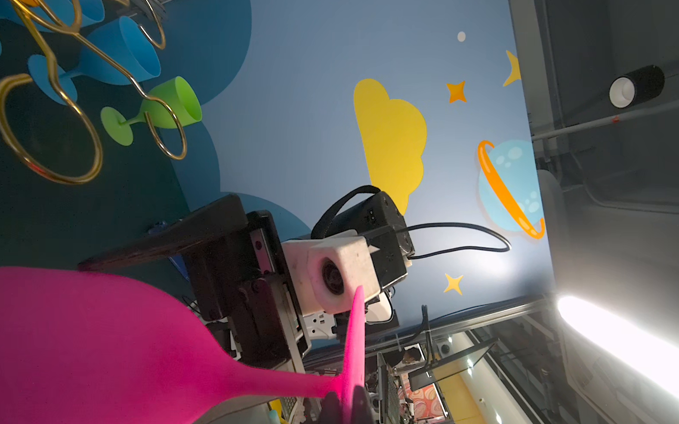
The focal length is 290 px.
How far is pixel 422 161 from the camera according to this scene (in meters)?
0.801

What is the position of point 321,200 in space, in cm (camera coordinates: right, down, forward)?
(-5.1, -2.4, 82.7)

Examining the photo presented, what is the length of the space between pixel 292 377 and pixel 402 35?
82.9cm

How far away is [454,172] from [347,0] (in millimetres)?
490

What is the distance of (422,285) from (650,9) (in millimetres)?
2829

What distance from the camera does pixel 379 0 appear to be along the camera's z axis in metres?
0.757

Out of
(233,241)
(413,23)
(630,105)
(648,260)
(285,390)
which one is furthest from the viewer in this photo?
(648,260)

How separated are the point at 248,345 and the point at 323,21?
2.584 feet

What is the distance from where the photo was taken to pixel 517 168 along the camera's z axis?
79.2cm

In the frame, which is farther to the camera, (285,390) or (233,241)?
(233,241)

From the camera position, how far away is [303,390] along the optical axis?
0.108 m

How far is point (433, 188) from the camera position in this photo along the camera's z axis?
80.9cm

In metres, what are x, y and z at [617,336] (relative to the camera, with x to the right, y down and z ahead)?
(0.571, 0.238, 0.571)

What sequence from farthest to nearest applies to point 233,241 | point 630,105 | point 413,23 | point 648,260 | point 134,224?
1. point 648,260
2. point 630,105
3. point 413,23
4. point 134,224
5. point 233,241

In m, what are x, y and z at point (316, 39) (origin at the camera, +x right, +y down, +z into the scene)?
(-0.058, -0.405, 0.775)

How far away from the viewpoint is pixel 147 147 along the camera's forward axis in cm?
69.5

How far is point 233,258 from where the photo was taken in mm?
176

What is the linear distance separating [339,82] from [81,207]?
1.979 feet

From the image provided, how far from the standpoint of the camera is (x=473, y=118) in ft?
2.564

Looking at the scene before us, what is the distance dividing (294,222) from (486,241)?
1.814ft

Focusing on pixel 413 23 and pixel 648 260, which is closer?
pixel 413 23

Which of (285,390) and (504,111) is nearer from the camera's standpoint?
(285,390)

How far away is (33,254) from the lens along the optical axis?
0.393 metres
